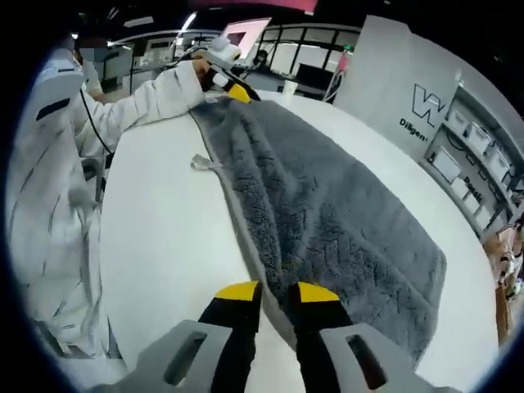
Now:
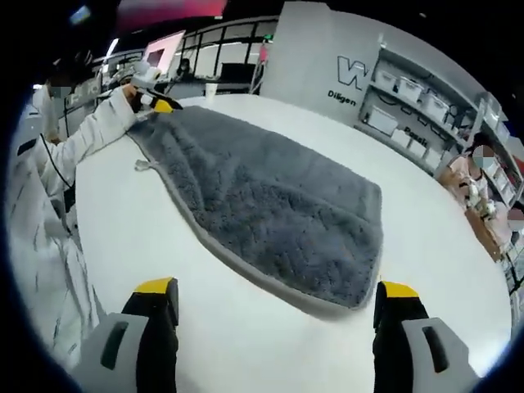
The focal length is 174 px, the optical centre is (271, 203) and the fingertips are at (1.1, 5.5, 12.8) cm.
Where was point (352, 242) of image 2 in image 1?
[413, 329]
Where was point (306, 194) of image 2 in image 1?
[391, 266]
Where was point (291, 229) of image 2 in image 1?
[368, 310]
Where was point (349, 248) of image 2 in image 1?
[409, 335]
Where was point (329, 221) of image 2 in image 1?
[403, 303]
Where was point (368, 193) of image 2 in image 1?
[437, 266]
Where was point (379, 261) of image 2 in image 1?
[425, 351]
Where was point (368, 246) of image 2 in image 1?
[423, 334]
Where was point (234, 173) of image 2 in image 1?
[319, 215]
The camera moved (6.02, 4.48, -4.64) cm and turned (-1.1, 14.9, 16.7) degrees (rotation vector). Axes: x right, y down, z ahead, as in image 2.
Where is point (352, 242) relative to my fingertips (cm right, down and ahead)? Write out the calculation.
Same point in image 1: (413, 329)
Lens distortion: too large to triangulate
Depth ≈ 19.1 cm
Right of the camera ≈ 9.8 cm
Down from the camera ≈ 4.7 cm
From the fingertips = (right, down, depth) - fingertips = (9.8, 4.7, 19.1) - (1.1, 5.5, 12.8) = (8.7, -0.8, 6.3) cm
Would the fingertips close on that exact spot? no
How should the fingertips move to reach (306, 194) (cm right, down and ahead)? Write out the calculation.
Same point in image 1: (391, 266)
Lens distortion: too large to triangulate
Depth ≈ 24.4 cm
Right of the camera = (x - centre x) * depth / focal length = (306 - 271) * 24.4 / 174 = 4.9 cm
Down from the camera = (y - centre y) * depth / focal length = (194 - 203) * 24.4 / 174 = -1.3 cm
From the fingertips = (right, down, depth) - fingertips = (4.9, -1.3, 24.4) - (1.1, 5.5, 12.8) = (3.8, -6.8, 11.6) cm
Would the fingertips close on that exact spot? no
